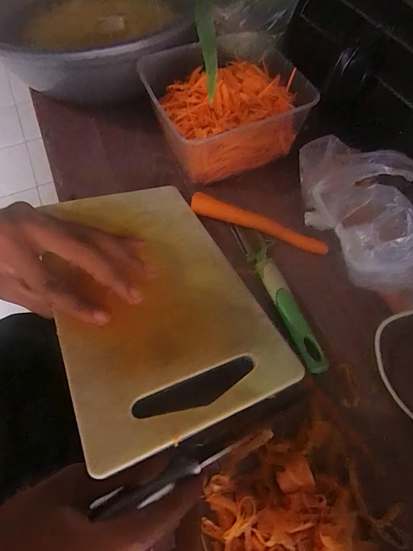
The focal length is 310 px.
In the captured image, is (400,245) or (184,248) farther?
(184,248)

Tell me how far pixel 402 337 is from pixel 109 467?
0.26 metres

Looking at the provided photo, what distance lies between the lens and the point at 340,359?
0.868ft

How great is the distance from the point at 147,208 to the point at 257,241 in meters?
0.12

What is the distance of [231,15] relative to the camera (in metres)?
0.28

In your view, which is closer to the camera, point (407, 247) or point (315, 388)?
point (407, 247)

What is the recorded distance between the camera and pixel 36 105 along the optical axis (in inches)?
16.74

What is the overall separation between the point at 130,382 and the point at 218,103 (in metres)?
0.29

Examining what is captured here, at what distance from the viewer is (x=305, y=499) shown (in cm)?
20.3

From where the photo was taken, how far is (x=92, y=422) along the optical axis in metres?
0.18

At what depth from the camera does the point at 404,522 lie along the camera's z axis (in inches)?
8.39

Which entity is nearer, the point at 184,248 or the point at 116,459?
the point at 116,459

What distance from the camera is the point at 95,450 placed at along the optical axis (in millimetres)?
172

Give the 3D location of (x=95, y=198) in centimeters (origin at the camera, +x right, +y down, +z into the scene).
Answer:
(-11.2, -7.7, 31.4)

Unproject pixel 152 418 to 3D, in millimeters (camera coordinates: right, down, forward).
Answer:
(-32, 85, 185)

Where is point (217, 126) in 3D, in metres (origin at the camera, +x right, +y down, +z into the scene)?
(0.011, -0.157, 0.326)

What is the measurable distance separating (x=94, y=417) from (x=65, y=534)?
0.05 meters

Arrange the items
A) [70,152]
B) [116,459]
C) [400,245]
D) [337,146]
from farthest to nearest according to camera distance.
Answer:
[70,152], [337,146], [400,245], [116,459]

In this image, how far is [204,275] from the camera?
0.26 metres

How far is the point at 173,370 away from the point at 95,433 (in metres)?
0.06

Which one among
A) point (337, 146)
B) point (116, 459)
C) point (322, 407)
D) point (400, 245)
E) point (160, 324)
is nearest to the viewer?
point (116, 459)

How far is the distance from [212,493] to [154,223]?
22.4 cm

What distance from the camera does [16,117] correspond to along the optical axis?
1655 mm
